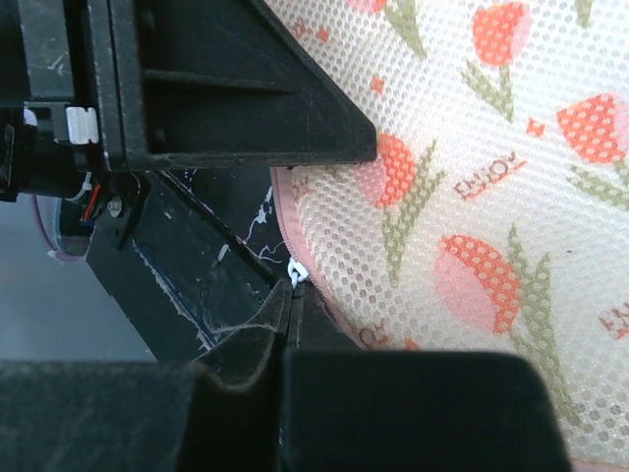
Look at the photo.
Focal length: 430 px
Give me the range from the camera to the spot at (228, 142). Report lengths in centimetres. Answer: 13.3
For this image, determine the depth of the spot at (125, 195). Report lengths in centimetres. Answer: 37.6
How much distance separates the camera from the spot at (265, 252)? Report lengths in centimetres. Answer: 27.3
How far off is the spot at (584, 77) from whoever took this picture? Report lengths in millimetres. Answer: 116
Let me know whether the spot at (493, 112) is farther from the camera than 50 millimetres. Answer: Yes.
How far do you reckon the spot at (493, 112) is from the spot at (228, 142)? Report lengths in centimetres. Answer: 8.0
